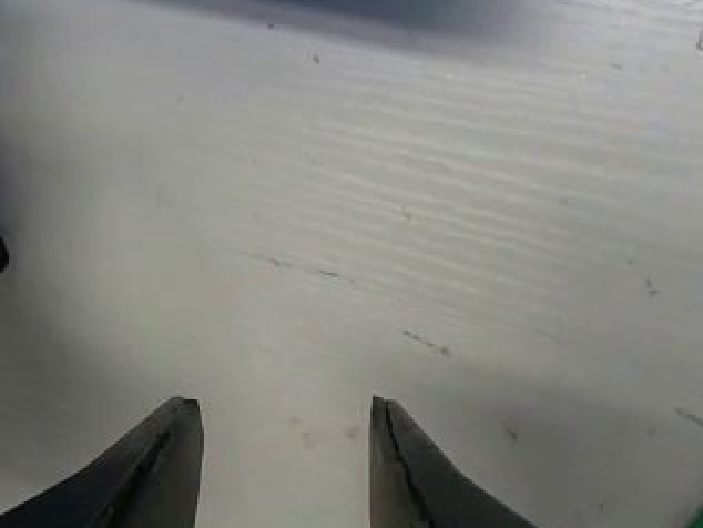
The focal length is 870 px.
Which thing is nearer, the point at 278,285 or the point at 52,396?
the point at 278,285

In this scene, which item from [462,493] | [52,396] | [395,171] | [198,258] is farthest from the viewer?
[52,396]

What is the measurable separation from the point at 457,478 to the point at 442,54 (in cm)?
16.0

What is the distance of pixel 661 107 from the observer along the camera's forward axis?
0.745 ft

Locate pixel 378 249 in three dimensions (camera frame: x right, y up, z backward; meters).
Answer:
(0.008, 0.004, -0.259)

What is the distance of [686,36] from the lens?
222mm

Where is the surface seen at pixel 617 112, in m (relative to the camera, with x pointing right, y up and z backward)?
(0.069, 0.039, -0.231)

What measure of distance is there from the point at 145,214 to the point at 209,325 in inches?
1.64

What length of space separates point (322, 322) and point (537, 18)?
0.351 feet

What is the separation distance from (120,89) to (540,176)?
13.3 cm

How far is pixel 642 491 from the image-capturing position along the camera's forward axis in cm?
24.9

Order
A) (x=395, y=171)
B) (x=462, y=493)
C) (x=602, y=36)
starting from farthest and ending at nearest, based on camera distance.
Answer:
(x=395, y=171) > (x=602, y=36) > (x=462, y=493)

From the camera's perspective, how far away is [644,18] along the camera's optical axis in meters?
0.224

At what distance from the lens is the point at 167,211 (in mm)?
279

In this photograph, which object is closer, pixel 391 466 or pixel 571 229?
pixel 391 466

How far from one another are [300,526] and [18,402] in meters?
0.116

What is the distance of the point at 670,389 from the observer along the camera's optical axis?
240 mm

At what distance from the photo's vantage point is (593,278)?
0.241m

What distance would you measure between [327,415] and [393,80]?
10.6cm

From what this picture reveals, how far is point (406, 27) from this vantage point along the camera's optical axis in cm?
24.3

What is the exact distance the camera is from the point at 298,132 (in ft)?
0.852

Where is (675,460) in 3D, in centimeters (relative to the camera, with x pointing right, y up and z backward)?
(9.1, -5.5, -24.4)

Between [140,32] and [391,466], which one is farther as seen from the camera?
[140,32]
